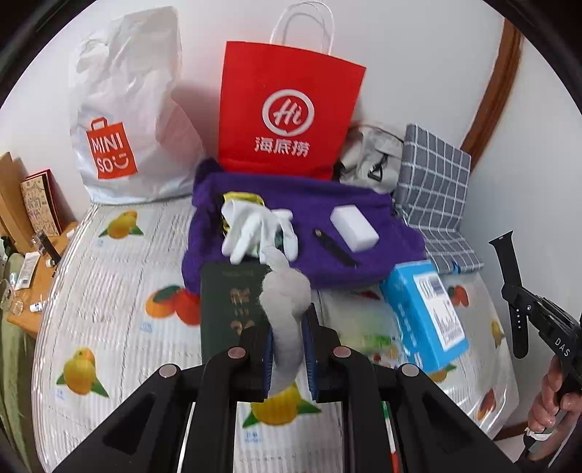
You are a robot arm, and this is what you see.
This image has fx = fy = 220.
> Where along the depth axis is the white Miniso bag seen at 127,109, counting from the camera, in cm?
It's 18.5 cm away.
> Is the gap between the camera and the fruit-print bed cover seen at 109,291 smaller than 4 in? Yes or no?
No
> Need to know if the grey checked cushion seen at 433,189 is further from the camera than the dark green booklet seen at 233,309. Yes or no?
Yes
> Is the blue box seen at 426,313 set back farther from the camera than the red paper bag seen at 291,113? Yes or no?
No
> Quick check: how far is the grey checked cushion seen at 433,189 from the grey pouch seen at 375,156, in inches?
Approximately 5.9 in.
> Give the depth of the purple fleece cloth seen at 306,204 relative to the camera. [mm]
Depth: 410 mm.
